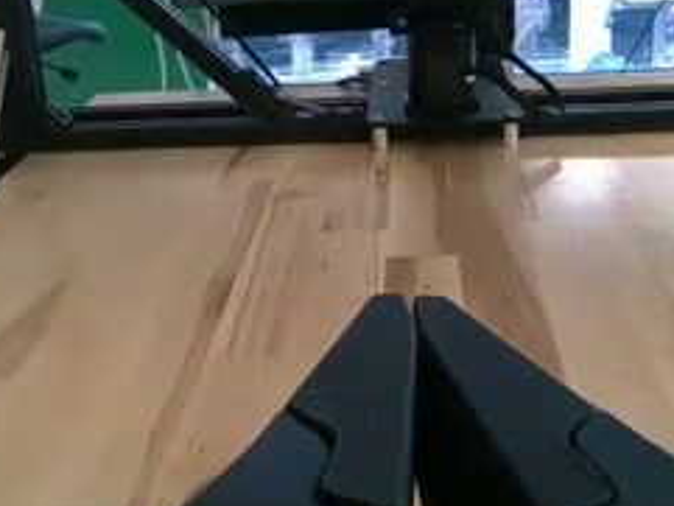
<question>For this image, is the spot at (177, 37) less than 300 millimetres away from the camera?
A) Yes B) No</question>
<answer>B)</answer>
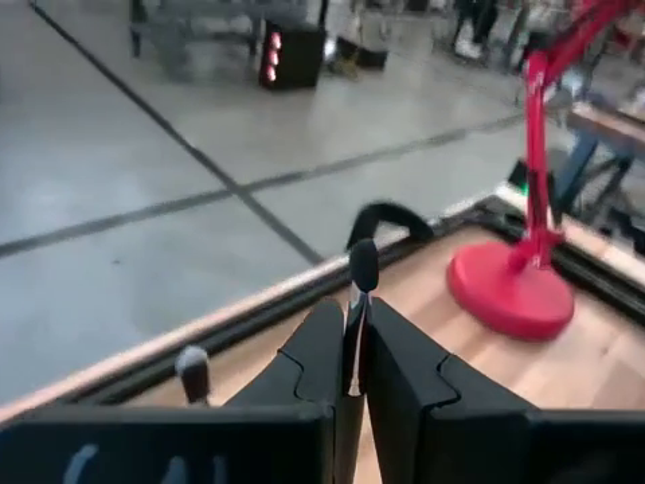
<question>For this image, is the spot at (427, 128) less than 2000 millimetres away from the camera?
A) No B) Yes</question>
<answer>A)</answer>
